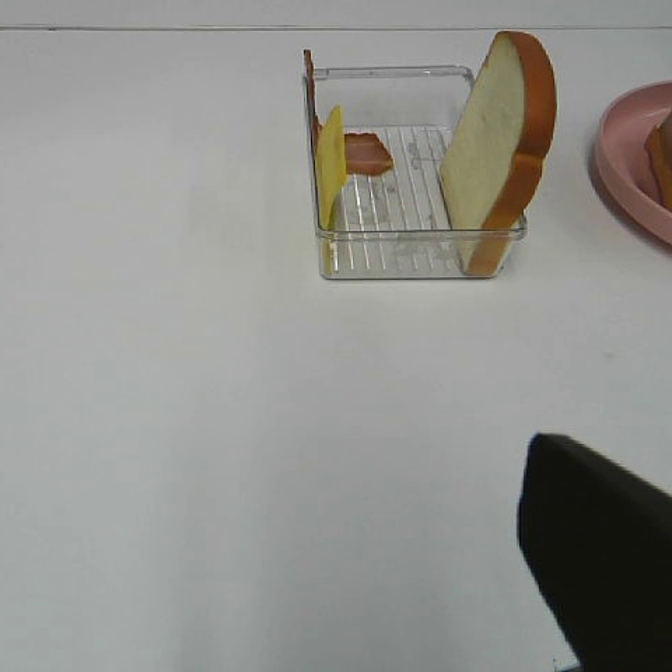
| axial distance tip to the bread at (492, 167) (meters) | 0.34 |
